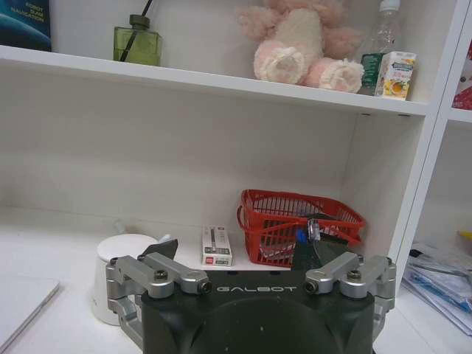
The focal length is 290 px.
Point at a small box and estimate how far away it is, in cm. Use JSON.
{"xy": [215, 246], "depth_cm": 56.9}
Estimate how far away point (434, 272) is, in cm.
52.0
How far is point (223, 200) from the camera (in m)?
0.69
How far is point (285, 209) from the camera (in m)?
0.69
